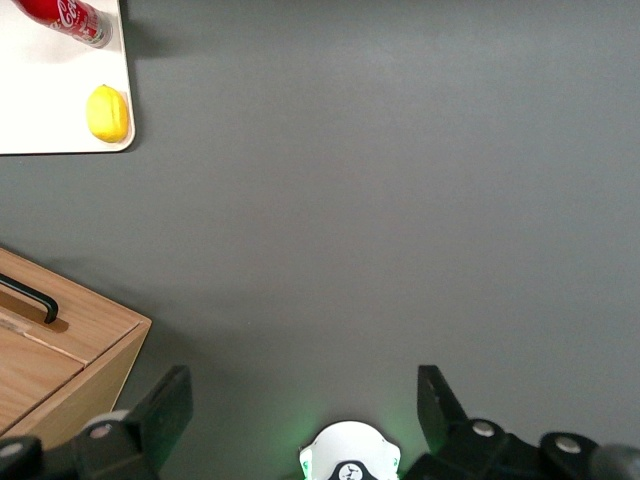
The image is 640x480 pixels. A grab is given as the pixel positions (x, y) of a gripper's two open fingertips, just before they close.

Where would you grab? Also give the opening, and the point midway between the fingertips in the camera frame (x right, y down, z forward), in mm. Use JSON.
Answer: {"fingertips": [[84, 112], [131, 94]], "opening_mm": 80, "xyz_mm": [-336, -213, 592]}

